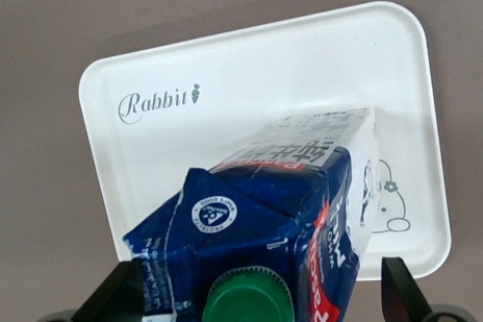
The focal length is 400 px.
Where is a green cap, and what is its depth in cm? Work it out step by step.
Pixel: (249, 314)
Endpoints: (203, 317), (294, 317)
Apparent span = 294 - 203 = 91 px
True span ≈ 2.9 cm
Depth = focal length × true span / apparent span = 400 × 2.9 / 91 = 12.7 cm
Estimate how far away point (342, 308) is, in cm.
17.2
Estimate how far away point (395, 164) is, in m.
0.32
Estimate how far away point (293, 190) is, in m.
0.15
